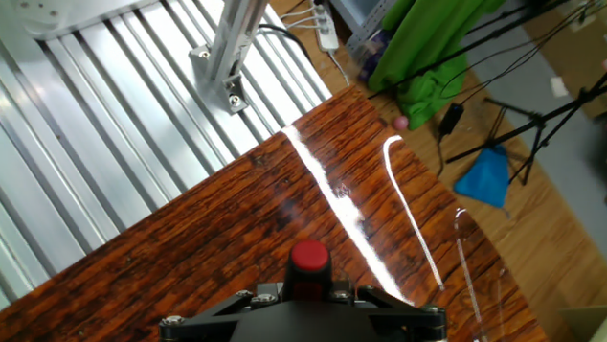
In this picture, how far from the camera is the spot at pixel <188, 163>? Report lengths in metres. Around 0.537 metres
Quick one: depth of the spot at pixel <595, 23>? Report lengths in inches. Around 77.2 inches
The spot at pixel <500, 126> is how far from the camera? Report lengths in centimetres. Around 195.7 centimetres
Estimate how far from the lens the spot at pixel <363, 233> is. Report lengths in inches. Around 23.3 inches
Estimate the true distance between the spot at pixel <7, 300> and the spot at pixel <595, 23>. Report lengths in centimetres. Around 236.9 centimetres
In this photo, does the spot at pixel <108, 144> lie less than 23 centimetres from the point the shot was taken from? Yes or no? No
